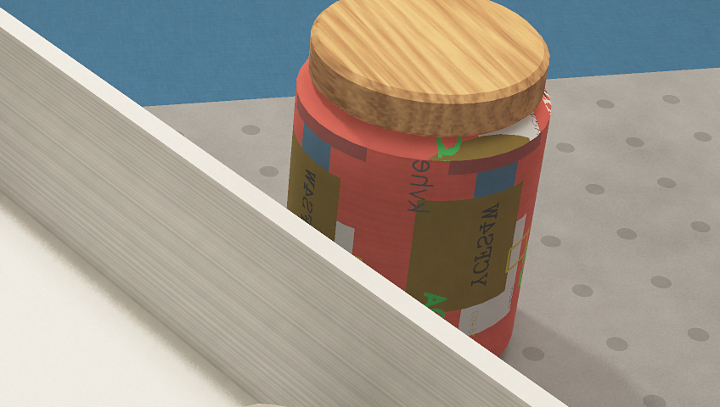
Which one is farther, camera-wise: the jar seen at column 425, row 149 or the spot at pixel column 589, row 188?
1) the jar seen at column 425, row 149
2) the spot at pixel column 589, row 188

2)

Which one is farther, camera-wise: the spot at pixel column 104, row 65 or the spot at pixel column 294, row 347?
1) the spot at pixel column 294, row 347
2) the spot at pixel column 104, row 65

2)

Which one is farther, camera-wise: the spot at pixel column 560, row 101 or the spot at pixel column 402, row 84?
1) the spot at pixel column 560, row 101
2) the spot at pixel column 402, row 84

1)

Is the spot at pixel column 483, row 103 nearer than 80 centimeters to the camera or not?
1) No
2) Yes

2)

